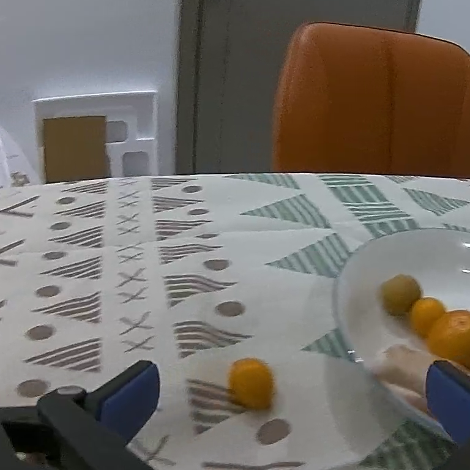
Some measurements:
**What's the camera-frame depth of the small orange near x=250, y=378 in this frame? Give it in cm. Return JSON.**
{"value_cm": 22.8}

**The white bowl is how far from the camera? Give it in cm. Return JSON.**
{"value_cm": 33.0}

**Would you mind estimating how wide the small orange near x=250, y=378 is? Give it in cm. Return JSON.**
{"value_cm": 2.4}

